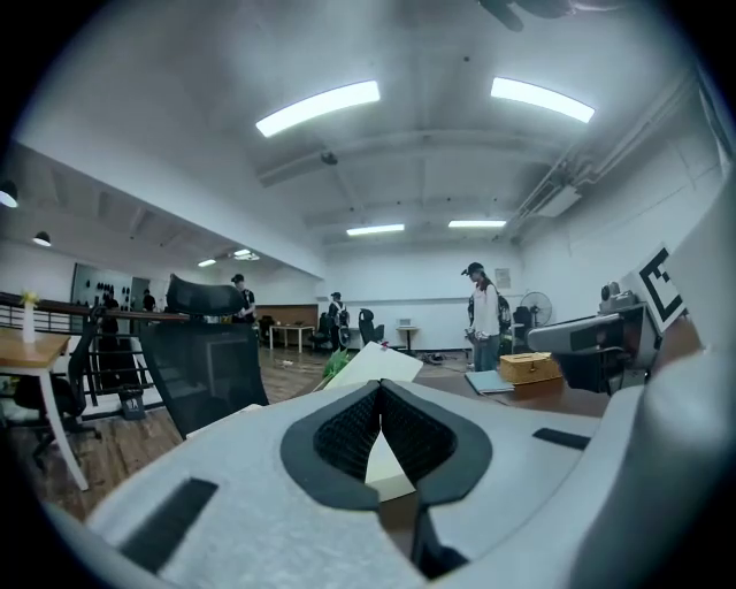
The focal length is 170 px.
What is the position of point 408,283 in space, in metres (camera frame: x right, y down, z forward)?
(0.911, -0.290, 4.564)

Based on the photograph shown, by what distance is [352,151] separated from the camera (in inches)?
86.74

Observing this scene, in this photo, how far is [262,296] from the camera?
17.380 ft

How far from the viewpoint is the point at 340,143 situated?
2114mm

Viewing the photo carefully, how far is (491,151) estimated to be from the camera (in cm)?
178.7

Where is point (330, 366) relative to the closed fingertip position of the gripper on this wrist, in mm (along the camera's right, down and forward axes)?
(-224, 301, 693)

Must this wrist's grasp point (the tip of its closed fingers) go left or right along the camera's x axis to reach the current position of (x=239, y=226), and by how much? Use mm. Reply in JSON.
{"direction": "left", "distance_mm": 2119}

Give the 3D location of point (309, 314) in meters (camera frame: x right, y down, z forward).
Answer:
(-1.964, 0.616, 5.072)

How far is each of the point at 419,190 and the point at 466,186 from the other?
93.9cm

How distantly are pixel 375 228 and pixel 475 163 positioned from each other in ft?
7.25

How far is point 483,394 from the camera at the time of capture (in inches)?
20.86

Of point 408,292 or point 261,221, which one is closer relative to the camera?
point 261,221

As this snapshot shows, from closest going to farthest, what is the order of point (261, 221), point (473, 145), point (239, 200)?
point (473, 145) → point (239, 200) → point (261, 221)

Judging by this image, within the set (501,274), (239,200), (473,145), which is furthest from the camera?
(501,274)

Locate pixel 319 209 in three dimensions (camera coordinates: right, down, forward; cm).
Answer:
(-127.5, -194.6, 366.3)

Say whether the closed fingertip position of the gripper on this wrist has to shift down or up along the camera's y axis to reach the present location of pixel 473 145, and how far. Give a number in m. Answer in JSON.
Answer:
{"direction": "up", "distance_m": 2.198}

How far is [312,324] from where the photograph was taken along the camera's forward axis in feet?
16.53

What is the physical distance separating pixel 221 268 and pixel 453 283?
8171 millimetres

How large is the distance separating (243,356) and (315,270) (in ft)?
13.29

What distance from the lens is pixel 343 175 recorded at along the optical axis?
2.60 metres

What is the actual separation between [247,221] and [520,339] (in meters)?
6.29

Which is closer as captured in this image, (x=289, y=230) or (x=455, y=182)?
(x=455, y=182)

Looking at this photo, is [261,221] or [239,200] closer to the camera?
[239,200]

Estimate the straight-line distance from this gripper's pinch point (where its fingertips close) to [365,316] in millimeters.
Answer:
2013

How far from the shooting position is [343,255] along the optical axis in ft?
16.31

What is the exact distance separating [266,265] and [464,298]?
6249 mm

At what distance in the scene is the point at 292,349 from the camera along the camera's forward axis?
15.593 ft
